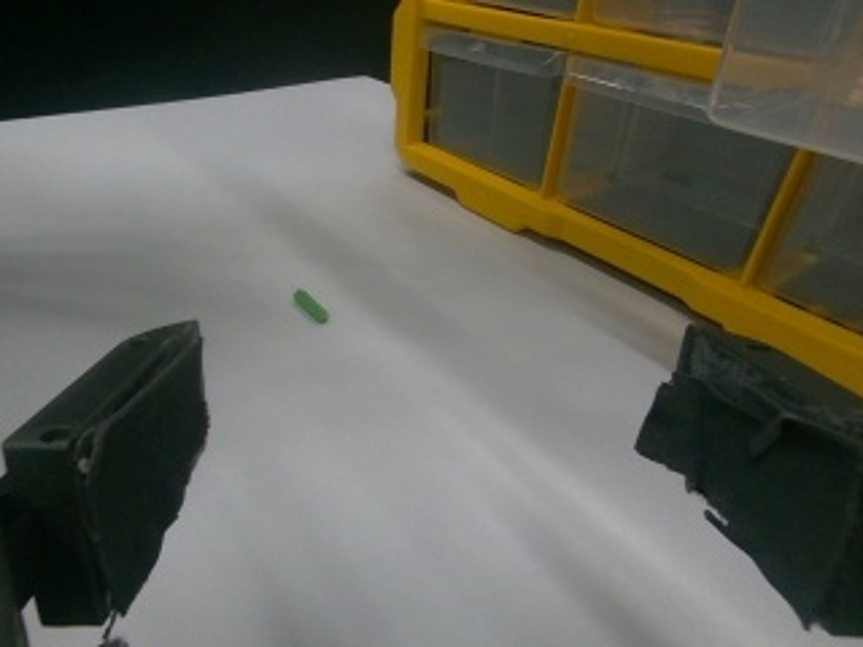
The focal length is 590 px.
<question>width of the organiser at <670, 176>? Use a full sentence.</question>
<answer>The physical width of the organiser at <670, 176> comes out to 10.8 centimeters.</answer>
<question>Give me the range from the camera to the organiser at <670, 176>. Use a full sentence.</question>
<answer>By my estimate, the organiser at <670, 176> is 28.8 centimeters from the camera.</answer>
